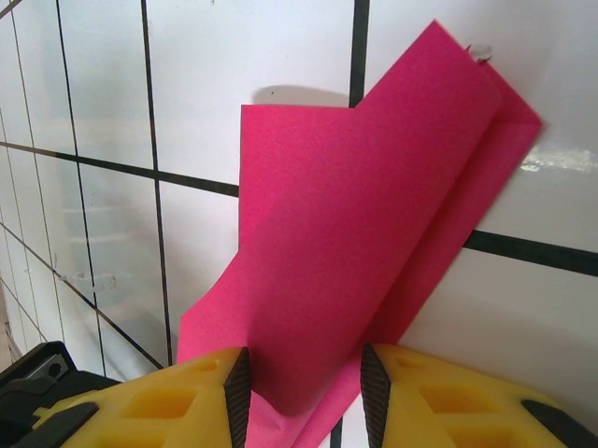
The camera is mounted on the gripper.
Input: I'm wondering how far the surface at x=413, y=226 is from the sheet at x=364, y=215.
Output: approximately 1.0 cm
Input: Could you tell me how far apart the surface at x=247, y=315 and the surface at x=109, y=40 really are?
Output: approximately 14.4 cm
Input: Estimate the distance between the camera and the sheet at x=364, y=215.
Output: approximately 7.8 cm
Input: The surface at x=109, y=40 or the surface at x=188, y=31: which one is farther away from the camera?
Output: the surface at x=109, y=40
